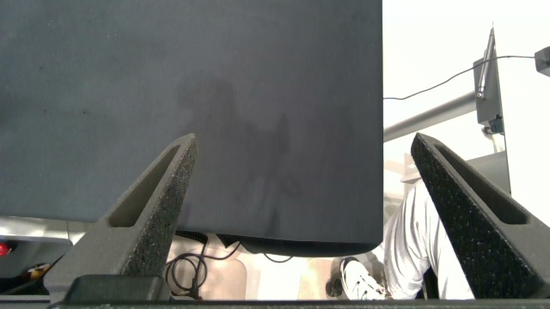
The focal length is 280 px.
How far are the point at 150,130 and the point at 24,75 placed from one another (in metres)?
0.125

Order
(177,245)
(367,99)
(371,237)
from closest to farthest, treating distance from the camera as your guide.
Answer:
(371,237) < (367,99) < (177,245)

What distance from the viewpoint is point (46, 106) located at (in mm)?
273

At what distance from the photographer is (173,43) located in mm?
328

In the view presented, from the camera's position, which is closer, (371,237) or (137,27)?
(137,27)

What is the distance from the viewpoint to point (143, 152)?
0.967 ft

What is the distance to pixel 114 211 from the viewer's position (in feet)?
0.267

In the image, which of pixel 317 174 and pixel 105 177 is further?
pixel 317 174

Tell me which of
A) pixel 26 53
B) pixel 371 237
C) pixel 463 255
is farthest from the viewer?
pixel 371 237

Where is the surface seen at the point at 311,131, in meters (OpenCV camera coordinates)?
(0.043, -0.031, 0.369)

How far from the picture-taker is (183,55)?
0.330 m

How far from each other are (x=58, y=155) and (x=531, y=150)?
0.801 meters

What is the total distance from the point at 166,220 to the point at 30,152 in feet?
0.857

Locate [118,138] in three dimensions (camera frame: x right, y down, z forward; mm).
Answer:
(-168, -17, 289)

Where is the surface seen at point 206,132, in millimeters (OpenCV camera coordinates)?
(-83, -26, 322)

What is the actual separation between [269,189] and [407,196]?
25.29 inches

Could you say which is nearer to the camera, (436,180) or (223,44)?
(436,180)

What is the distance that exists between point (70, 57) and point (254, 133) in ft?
0.686

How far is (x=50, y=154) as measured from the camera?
26.6cm

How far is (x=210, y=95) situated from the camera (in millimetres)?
332

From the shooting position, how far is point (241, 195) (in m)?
0.323

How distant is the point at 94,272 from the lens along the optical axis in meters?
0.064

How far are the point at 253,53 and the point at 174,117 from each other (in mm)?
132
